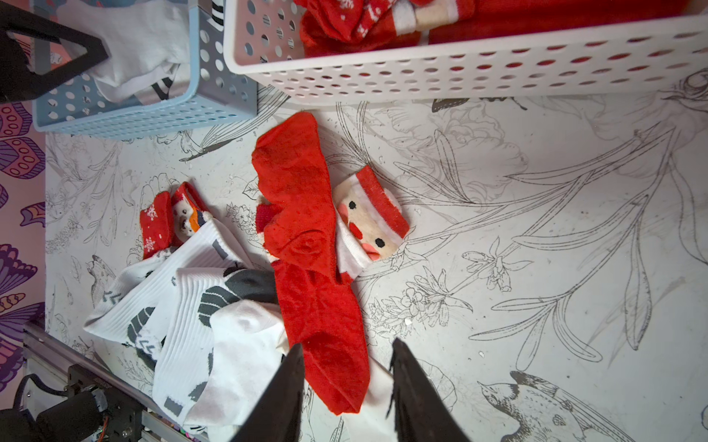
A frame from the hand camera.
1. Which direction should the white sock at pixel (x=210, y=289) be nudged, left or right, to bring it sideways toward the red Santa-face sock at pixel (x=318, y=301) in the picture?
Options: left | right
right
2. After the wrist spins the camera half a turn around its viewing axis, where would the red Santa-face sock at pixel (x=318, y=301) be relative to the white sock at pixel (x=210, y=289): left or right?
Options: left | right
left
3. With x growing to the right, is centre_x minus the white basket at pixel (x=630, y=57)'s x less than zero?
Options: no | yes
yes
